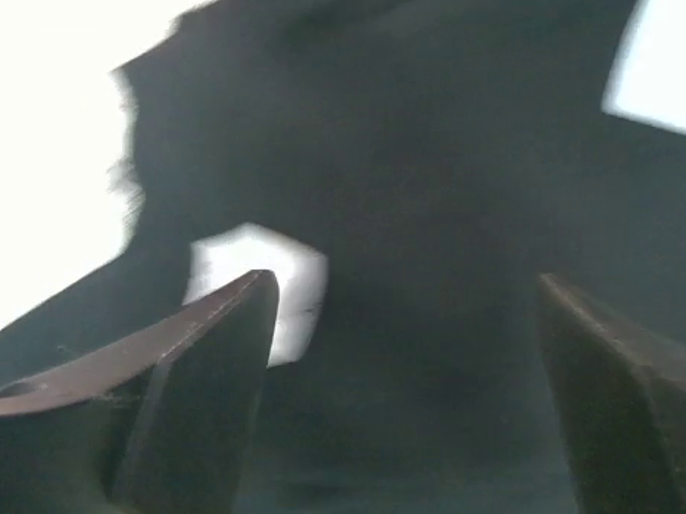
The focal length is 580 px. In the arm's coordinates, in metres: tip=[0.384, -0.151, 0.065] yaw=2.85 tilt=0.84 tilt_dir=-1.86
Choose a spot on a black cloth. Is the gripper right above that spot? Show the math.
Black cloth: at (384, 102)
Going straight down, the gripper lands at: (401, 268)
Offset right in the picture ≈ -0.006 m
Offset up in the picture ≈ 0.054 m
Picture right, in the arm's axes = (cos(yaw), sin(yaw)) = (cos(2.85), sin(2.85)) = (-0.958, 0.287)
Picture up, in the arm's axes = (-sin(yaw), cos(yaw)) = (-0.287, -0.958)
Move = offset right × picture right + offset up × picture up = -0.006 × (-0.958, 0.287) + 0.054 × (-0.287, -0.958) = (-0.010, -0.053) m
New position = tip + move = (0.384, -0.151) + (-0.010, -0.053) = (0.374, -0.204) m
Length of the move = √((-0.010)² + (-0.053)²) = 0.054 m
Lined up (within 0.02 m)? 0.054 ≥ 0.02, so no
